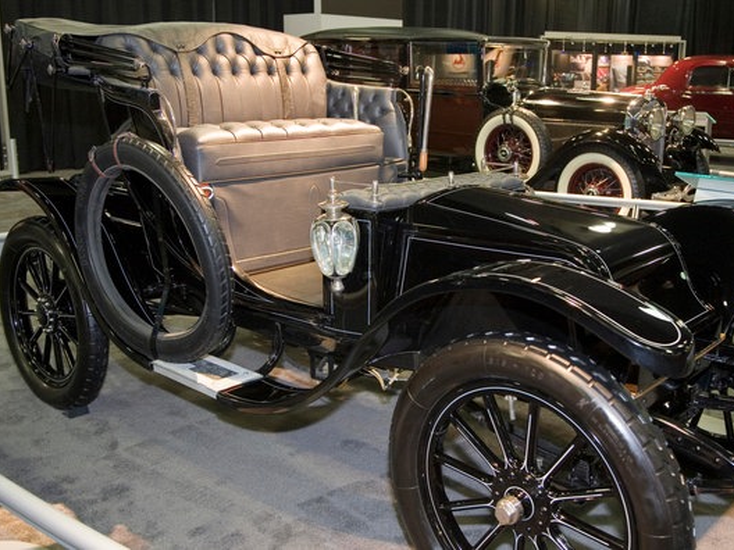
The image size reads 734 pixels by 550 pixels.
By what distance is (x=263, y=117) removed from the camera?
3584 millimetres

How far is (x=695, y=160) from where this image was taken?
6.67m

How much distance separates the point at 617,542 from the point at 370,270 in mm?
1027

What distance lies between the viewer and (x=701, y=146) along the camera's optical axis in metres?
6.70

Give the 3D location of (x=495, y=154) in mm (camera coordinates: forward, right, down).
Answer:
(7399, 1166, -1090)

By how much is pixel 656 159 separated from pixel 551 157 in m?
0.78

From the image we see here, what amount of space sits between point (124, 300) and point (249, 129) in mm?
770

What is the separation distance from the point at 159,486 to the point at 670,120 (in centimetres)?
554

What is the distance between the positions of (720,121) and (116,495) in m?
10.3

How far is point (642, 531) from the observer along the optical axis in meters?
1.67

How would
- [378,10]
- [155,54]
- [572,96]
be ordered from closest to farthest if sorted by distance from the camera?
[155,54] < [572,96] < [378,10]

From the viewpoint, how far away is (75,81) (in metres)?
3.08

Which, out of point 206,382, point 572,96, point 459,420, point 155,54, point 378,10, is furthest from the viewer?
point 378,10

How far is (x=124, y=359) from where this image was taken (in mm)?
4004

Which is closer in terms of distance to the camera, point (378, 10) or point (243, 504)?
point (243, 504)

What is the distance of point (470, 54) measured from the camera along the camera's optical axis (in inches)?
312

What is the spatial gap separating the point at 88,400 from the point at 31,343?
0.41 m

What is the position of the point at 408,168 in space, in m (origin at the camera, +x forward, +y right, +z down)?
(3.67, 0.18, -0.48)

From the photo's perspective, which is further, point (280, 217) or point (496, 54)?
point (496, 54)

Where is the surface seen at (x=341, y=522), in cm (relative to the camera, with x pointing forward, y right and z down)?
(256, -8, 77)

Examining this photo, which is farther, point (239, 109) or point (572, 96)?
point (572, 96)

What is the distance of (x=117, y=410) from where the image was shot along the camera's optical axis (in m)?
3.44

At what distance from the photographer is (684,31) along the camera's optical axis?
16.5 meters
